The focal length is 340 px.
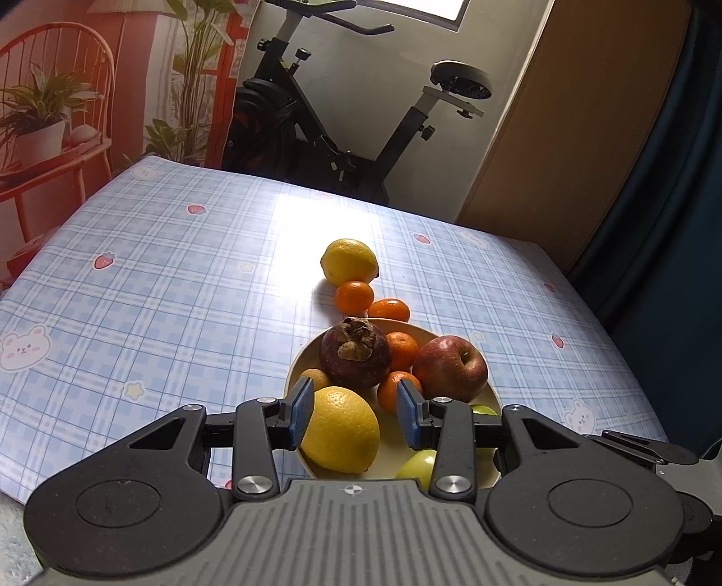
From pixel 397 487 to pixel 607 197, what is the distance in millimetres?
790

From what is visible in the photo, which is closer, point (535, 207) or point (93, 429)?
point (93, 429)

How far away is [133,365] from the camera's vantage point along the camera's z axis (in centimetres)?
22.8

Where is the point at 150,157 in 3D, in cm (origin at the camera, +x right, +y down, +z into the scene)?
(-38.6, -27.1, 50.1)

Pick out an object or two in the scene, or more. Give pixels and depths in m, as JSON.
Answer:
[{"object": "table", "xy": [158, 279], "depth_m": 0.303}, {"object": "exercise bike", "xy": [307, 112], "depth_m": 1.034}, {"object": "lemon", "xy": [340, 428], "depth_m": 0.184}, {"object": "wooden panel", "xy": [578, 126], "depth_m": 0.518}]

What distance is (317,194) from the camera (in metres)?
0.545

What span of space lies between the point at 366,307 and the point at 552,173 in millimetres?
559

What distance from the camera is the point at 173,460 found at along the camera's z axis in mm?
60

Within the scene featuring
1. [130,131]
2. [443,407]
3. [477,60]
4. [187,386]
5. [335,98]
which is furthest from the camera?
[335,98]

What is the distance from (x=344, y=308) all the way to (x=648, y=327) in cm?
56.4

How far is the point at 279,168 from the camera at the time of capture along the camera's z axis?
3.830 ft

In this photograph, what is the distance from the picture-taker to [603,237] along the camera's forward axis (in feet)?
1.970

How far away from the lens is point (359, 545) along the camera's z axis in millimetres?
45

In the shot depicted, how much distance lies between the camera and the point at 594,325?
0.501 m

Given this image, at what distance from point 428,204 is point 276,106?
2.243ft

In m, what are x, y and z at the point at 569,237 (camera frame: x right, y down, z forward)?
(0.486, -0.151, 0.658)

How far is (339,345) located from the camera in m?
0.245

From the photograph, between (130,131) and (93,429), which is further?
(130,131)
